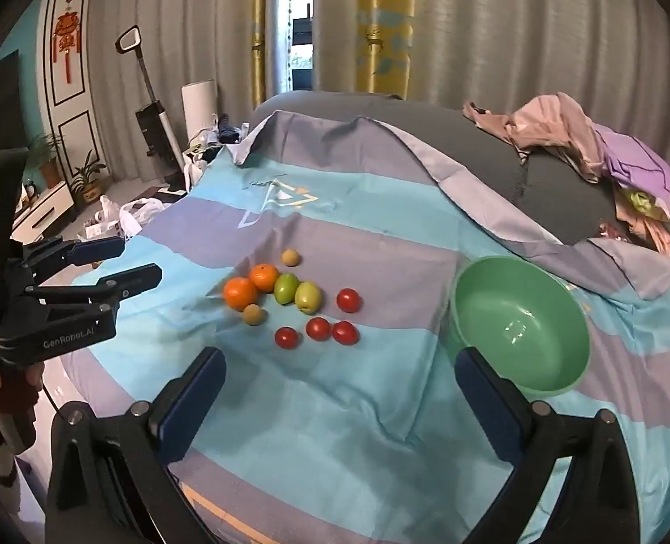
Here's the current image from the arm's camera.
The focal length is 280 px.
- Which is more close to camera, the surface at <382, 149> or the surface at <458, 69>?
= surface at <382, 149>
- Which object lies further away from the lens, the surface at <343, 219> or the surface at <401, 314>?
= surface at <343, 219>
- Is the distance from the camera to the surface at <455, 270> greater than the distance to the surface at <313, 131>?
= no
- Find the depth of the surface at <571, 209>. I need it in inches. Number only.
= 17.6
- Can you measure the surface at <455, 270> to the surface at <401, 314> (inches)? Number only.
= 4.4
